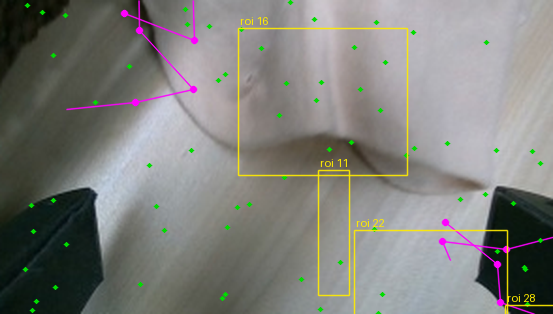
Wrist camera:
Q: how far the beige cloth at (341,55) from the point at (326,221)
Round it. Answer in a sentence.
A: distance from the beige cloth at (341,55) to the point at (326,221) is roughly 0.05 m
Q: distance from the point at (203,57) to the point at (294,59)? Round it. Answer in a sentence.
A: A straight line from the point at (203,57) to the point at (294,59) would be 0.03 m long.
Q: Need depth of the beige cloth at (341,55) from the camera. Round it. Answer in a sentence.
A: Along the camera's viewing axis, the beige cloth at (341,55) is 0.11 m out.
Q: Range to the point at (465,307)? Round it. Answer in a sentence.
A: In this image, the depth of the point at (465,307) is roughly 0.14 m.
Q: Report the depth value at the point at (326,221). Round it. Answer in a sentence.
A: By my estimate, the point at (326,221) is 0.13 m from the camera.
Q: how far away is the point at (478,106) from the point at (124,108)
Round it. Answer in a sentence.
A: Measured in 3D, the distance from the point at (124,108) to the point at (478,106) is 0.10 m.
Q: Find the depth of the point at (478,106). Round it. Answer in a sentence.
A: The camera sees the point at (478,106) at a depth of 0.12 m.
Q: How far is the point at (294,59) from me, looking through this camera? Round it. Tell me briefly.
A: The depth at the point at (294,59) is 0.11 m.
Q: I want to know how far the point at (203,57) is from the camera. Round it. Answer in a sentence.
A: The estimated depth of the point at (203,57) from the camera is 0.13 m.
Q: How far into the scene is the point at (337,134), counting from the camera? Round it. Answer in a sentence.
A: Relative to the camera, the point at (337,134) sits at a depth of 0.11 m.
